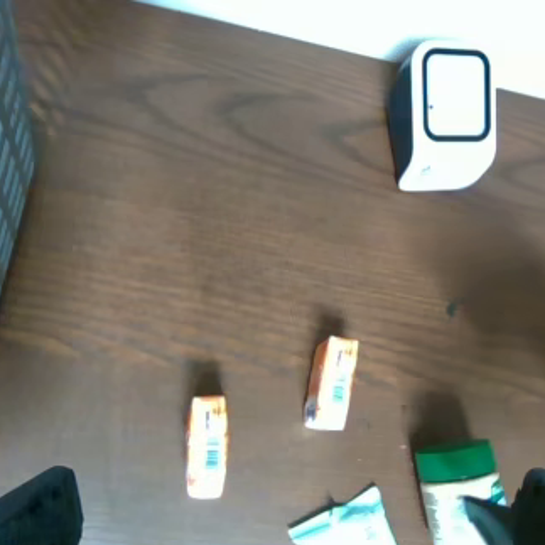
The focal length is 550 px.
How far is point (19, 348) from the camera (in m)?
0.444
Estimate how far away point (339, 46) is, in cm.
58.1
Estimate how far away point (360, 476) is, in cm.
48.9
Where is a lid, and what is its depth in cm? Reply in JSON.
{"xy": [451, 463], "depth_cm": 44.9}
